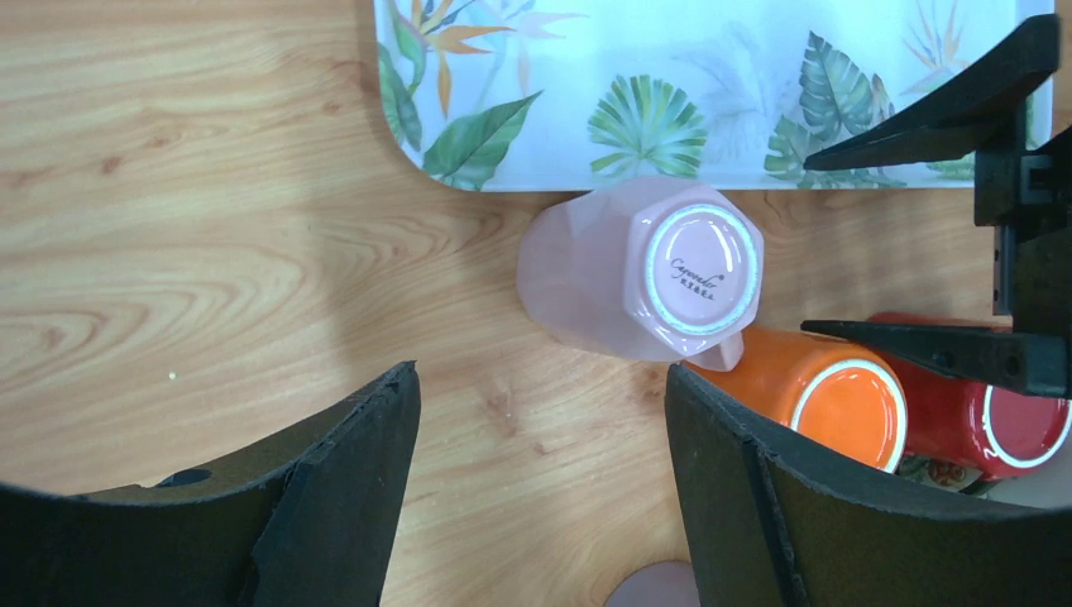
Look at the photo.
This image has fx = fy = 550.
Operator: From the camera, how far is the leaf-print tray? Measure in millimetres. Format: JSON
Robot: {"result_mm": 286}
Operator: Do you know how wide the pink mug at (641, 253) is? Measure in millimetres. Format: JSON
Robot: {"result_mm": 70}
Operator: Please identify which of the orange mug at (809, 380) and the pink mug at (641, 253) is nearest the camera. Format: JSON
Robot: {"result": "pink mug"}
